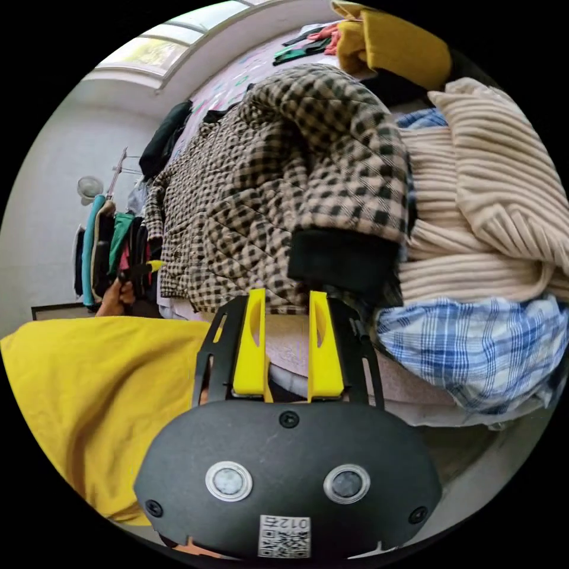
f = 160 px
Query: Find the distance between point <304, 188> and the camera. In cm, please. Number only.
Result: 23.0
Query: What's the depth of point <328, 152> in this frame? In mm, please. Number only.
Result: 183
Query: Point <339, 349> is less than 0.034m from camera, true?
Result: No
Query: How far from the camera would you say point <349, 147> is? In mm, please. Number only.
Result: 138
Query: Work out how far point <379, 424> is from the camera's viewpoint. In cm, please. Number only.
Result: 3.8
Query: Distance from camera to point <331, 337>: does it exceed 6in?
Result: No
